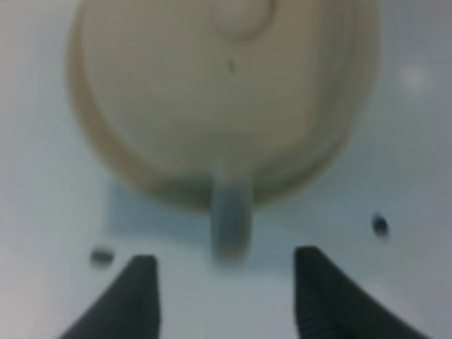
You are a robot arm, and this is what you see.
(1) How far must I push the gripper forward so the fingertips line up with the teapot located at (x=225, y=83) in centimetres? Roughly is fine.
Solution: 9
